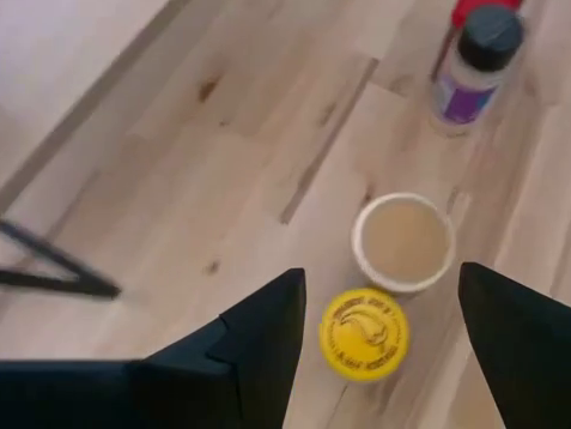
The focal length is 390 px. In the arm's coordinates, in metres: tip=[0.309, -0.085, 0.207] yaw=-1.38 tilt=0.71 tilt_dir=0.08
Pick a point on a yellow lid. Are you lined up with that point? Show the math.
Yellow lid: at (364, 337)
Spot straight below the gripper: (345, 320)
Gap right in the image ≈ 0.010 m
Gap up in the image ≈ -0.008 m
Image right, in the arm's axes = (cos(yaw), sin(yaw)) = (cos(-1.38), sin(-1.38)) = (0.190, -0.982)
Image up, in the arm's axes = (-sin(yaw), cos(yaw)) = (0.982, 0.190)
Move = gap right × image right + gap up × image up = 0.010 × (0.190, -0.982) + (-0.008) × (0.982, 0.190) = (-0.006, -0.011) m
New position = tip + move = (0.309, -0.085) + (-0.006, -0.011) = (0.303, -0.096) m
Distance to move = √((-0.006)² + (-0.011)²) = 0.013 m
Lined up (within 0.02 m)? 0.013 < 0.02, so yes
